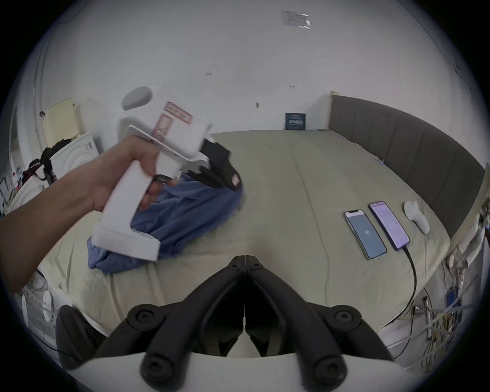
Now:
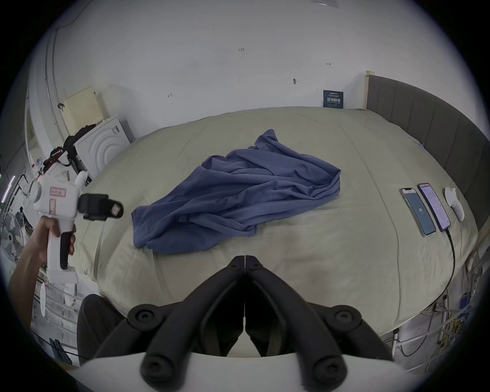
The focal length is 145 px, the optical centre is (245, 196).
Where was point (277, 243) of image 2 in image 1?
[199, 270]
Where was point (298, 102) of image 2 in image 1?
[260, 125]
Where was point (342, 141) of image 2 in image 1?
[288, 167]
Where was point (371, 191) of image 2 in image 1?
[305, 219]
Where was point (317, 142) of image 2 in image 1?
[261, 170]
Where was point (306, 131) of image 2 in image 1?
[255, 158]
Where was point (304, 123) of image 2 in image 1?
[255, 149]
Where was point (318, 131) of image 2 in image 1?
[266, 158]
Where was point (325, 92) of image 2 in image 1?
[287, 114]
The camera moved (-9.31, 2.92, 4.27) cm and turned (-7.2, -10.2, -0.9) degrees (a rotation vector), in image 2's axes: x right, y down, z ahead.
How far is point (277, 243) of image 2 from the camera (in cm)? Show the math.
In image 1: (199, 270)
Lens distortion: too large to triangulate
Estimated depth ~ 22.0 cm
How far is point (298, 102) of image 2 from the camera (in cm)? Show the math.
In image 1: (260, 125)
Lens distortion: too large to triangulate
Estimated depth ~ 89.6 cm
